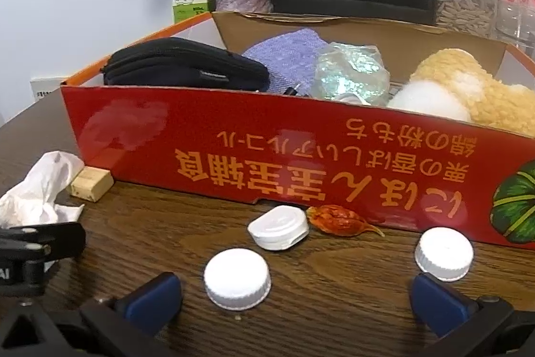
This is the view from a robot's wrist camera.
Prompt: On the image's horizontal axis, does the black pouch fall left or right of the red cardboard box at 297,158?
(A) left
(B) right
Response: A

Prompt: Tell me whether the plush toy is left or right of the red cardboard box at 297,158 in the image.
(A) left
(B) right
Response: B

Prompt: As the image shows it, is the dried red scrap left or right of the black pouch?
(A) left
(B) right
Response: B

Prompt: Taking the white flip lid as the reference point, is the black pouch to the right or to the left in the picture?
(A) right
(B) left
Response: B

Prompt: What vertical direction in the picture is the dried red scrap from the red cardboard box at 297,158, up or down?
(A) up
(B) down
Response: B

Prompt: If the robot picked up the white flip lid and carried it over to the red cardboard box at 297,158, would it move up or down in the image?
(A) up
(B) down
Response: A

